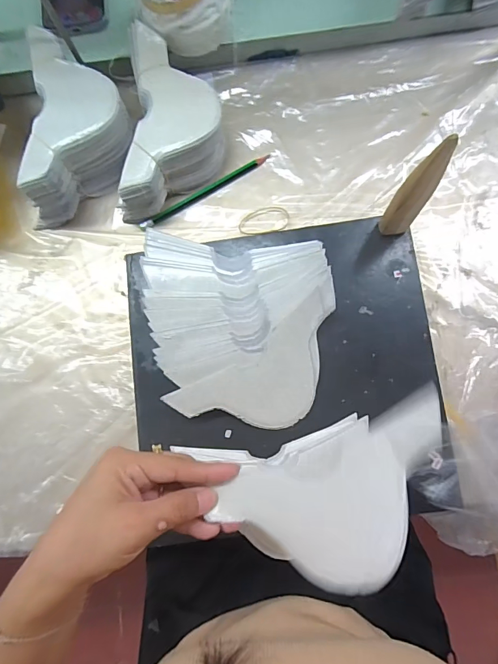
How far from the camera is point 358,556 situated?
0.844ft

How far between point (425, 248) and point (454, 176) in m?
0.093

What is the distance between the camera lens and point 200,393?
0.382 meters

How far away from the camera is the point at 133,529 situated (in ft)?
0.783

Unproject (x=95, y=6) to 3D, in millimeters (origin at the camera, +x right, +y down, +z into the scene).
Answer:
(-179, -380, 466)

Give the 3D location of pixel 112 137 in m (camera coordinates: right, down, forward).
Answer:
(-0.145, -0.206, 0.424)

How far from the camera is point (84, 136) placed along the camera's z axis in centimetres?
40.3

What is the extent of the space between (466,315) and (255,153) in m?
0.296

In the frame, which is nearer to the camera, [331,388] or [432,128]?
[331,388]

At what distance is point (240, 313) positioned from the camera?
0.384m

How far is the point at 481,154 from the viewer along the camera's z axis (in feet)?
1.465

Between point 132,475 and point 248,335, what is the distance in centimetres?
16.9

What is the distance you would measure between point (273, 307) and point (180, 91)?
0.247 meters

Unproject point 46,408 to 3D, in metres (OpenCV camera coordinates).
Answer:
(-0.218, 0.082, 0.429)

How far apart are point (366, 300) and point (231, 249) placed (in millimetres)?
150

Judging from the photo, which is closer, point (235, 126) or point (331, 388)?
point (331, 388)

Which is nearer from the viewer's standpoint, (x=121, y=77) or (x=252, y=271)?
(x=252, y=271)

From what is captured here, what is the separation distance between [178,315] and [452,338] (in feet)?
0.932

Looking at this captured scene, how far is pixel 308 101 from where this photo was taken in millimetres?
469

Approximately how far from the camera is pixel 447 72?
18.17 inches

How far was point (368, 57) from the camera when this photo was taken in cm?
46.9
